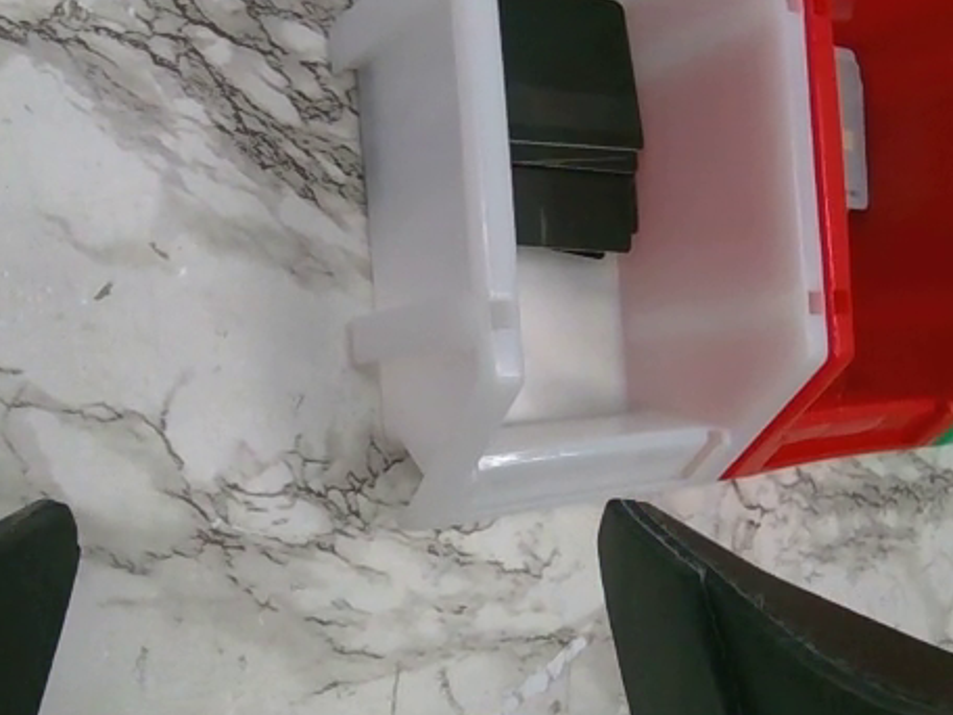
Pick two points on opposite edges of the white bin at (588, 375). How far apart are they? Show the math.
True size ≈ 13.1 cm
Edge pixels: (368, 215), (814, 180)
Apparent size = √((814 − 368)² + (215 − 180)²) = 447 px
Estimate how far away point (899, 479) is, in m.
0.406
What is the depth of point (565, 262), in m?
0.318
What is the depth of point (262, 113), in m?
0.271
